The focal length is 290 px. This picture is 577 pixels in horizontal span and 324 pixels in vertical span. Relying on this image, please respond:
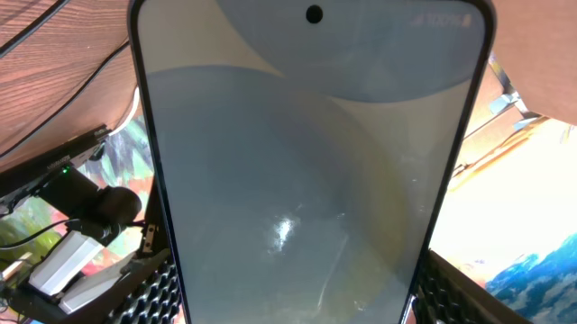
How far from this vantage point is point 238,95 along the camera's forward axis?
0.068 m

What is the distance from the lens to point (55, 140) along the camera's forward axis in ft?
1.417

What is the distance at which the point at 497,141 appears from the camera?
0.984 meters

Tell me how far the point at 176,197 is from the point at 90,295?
0.594 meters

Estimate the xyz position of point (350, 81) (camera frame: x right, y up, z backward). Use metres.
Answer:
(0.014, 0.018, -0.066)

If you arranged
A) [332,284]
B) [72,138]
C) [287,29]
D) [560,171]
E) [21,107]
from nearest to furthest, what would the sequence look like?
[287,29], [332,284], [21,107], [72,138], [560,171]

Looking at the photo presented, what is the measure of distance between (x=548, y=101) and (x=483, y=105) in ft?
0.722

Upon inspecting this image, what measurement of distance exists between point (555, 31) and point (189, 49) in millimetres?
741

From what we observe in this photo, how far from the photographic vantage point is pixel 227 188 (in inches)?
3.08

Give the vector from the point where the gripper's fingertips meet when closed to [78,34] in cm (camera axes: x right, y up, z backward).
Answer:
(-19.8, 15.5, -17.9)

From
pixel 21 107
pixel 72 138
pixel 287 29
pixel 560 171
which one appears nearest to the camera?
pixel 287 29

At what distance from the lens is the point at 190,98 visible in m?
0.069

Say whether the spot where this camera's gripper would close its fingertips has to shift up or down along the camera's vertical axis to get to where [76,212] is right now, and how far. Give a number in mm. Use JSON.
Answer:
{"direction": "down", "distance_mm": 43}

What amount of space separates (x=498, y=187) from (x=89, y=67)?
48.44 inches

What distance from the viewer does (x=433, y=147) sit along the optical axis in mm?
72

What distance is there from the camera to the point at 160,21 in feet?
0.202

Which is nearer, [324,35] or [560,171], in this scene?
[324,35]

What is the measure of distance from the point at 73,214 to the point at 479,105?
110.8 cm

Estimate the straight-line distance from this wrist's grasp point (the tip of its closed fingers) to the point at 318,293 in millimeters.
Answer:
14

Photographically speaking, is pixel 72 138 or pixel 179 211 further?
pixel 72 138

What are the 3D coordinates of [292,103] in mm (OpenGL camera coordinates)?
(1, 14, -69)

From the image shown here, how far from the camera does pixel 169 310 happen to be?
9.3 centimetres

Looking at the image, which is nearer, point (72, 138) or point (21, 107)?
point (21, 107)

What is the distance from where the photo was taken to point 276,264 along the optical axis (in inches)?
3.53

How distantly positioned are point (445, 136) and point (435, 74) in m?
0.015

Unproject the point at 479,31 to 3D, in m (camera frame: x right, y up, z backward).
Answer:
(0.040, 0.028, -0.061)

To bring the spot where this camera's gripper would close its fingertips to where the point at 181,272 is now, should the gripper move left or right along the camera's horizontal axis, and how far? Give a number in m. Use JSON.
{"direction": "left", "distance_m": 0.033}
